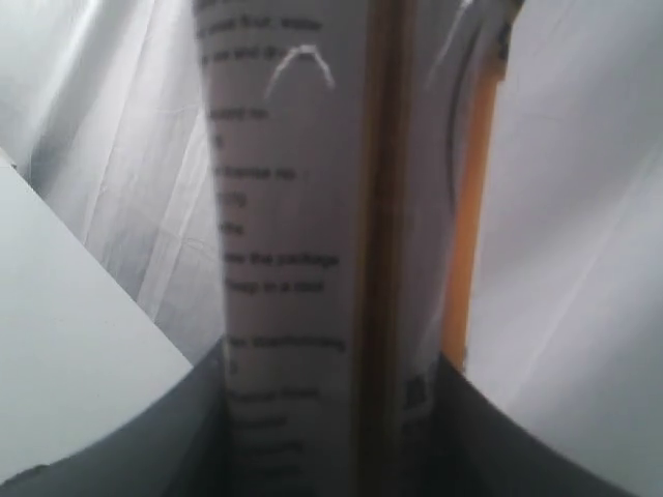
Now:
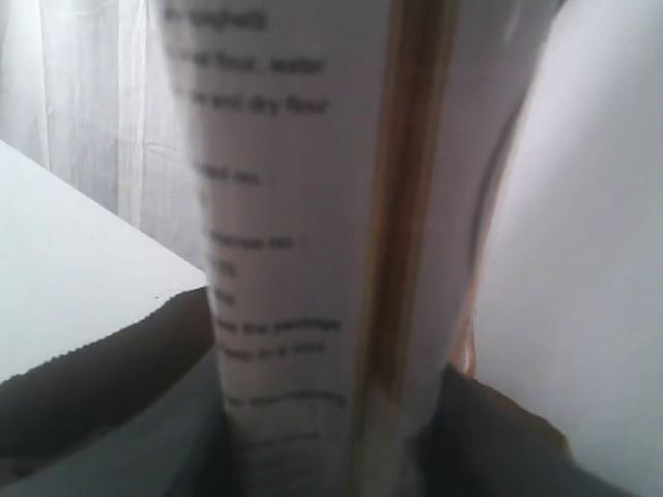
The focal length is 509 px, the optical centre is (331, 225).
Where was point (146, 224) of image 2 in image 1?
[164, 314]
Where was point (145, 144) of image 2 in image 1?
[185, 239]
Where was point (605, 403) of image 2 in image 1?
out of view
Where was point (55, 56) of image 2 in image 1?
[125, 143]
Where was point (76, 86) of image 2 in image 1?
[135, 173]
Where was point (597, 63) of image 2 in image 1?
out of view
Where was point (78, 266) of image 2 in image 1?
[83, 349]
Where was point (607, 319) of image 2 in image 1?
out of view
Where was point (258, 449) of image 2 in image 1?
moved
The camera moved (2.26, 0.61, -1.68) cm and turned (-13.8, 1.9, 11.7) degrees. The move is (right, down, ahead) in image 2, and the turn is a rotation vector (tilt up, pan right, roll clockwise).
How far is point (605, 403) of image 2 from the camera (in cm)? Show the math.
Match in image 1: out of view, so can't triangulate
Estimated depth ≈ 48.3 cm
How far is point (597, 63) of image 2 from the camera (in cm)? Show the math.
Match in image 1: out of view, so can't triangulate
Estimated depth ≈ 40.9 cm
